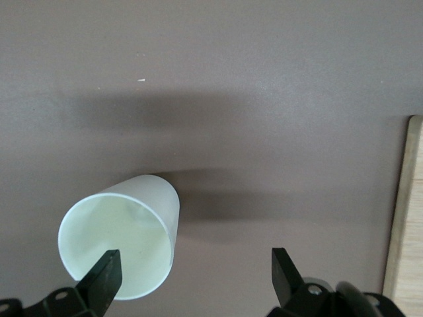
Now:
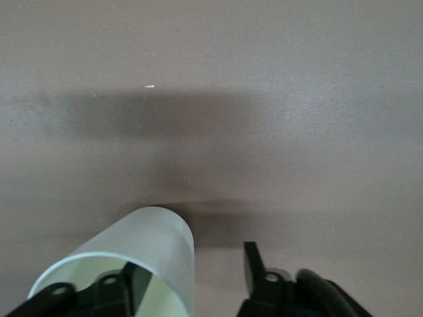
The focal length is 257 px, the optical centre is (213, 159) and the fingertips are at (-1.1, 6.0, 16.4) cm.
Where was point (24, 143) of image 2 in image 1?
[44, 127]
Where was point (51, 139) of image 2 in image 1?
[65, 124]
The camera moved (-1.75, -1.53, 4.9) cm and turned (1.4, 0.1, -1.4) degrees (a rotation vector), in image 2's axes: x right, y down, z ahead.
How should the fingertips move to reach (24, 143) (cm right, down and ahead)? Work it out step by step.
Match in image 1: (44, 127)
Lens distortion: small
With the camera's turn undone = (44, 127) rotated by (-1.4, -0.1, 1.4) degrees = (45, 129)
Shift in x = 45 - 24 = 21 px
Pixels from centre = 45 - 213 = -168 px
Depth = (focal length × move right - pixels from centre × move ahead) / shift = (257 × (-1.75) - (-168) × 4.9) / 21 = (-449.75 - (-823.2)) / 21 = 373.45 / 21 = 17.8 cm
Right of the camera = (x - centre x) × depth / focal length = (24 - 213) × 17.8 / 257 = -13.1 cm
Down from the camera = (y - centre y) × depth / focal length = (143 - 159) × 17.8 / 257 = -1.1 cm
Offset = (right, down, depth) - fingertips = (-13.1, -1.1, 17.8) - (-1.1, 6.0, 16.4) = (-12.0, -7.1, 1.4) cm
If I closed now, would that point be between the fingertips? no
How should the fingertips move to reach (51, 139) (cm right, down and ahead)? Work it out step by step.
Match in image 1: (65, 124)
Lens distortion: small
With the camera's turn undone = (65, 124) rotated by (-1.4, -0.1, 1.4) degrees = (66, 127)
Shift in x = 66 - 51 = 15 px
Pixels from centre = 66 - 213 = -147 px
Depth = (focal length × move right - pixels from centre × move ahead) / shift = (257 × (-1.75) - (-147) × 4.9) / 15 = (-449.75 - (-720.3)) / 15 = 270.55 / 15 = 18.0 cm
Right of the camera = (x - centre x) × depth / focal length = (51 - 213) × 18.0 / 257 = -11.3 cm
Down from the camera = (y - centre y) × depth / focal length = (139 - 159) × 18.0 / 257 = -1.4 cm
Offset = (right, down, depth) - fingertips = (-11.3, -1.4, 18.0) - (-1.1, 6.0, 16.4) = (-10.2, -7.4, 1.6) cm
If I closed now, would that point be between the fingertips? no
